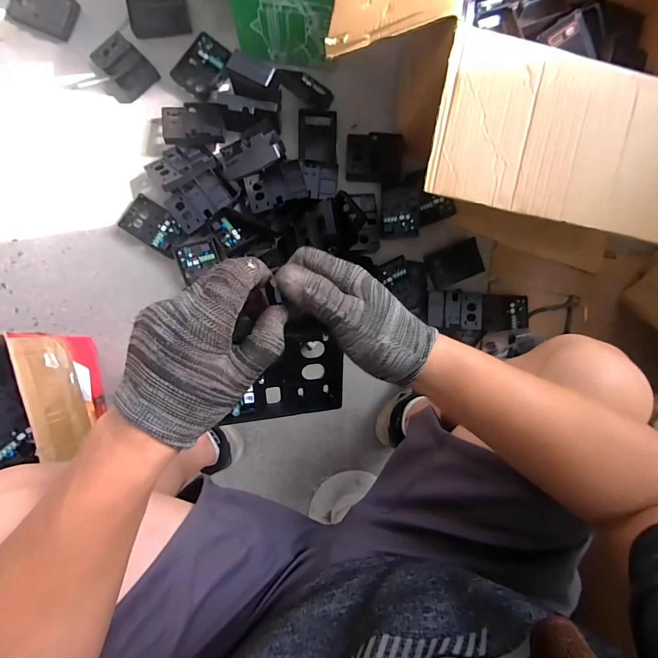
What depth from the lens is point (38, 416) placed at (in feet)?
1.924

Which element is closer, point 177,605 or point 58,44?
point 177,605

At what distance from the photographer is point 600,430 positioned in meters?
0.258

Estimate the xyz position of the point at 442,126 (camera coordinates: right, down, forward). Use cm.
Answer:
(15.9, -28.0, 46.6)

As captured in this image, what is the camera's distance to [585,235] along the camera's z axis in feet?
2.593

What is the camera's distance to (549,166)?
475 millimetres

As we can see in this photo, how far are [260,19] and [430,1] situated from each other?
0.366m

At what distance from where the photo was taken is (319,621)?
291 mm

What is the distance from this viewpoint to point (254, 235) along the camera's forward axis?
2.442 ft

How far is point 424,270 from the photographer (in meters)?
0.790

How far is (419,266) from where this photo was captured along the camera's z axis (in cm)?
78.9

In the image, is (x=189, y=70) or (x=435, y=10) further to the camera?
(x=189, y=70)

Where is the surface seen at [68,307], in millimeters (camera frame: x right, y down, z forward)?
(-550, -45, 756)

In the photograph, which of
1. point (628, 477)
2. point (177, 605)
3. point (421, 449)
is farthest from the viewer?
point (421, 449)

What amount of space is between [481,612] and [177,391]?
28.1 cm

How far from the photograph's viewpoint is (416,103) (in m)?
0.683

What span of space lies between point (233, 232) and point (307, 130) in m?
0.316

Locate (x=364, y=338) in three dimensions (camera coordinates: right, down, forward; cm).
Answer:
(2.6, 0.7, 24.7)

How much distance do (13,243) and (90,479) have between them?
0.793 m

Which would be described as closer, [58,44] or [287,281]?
[287,281]

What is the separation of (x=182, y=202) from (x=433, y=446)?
2.217ft

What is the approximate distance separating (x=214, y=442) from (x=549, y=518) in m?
0.559

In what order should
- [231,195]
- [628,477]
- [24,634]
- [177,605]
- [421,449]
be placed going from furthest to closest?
1. [231,195]
2. [421,449]
3. [177,605]
4. [628,477]
5. [24,634]
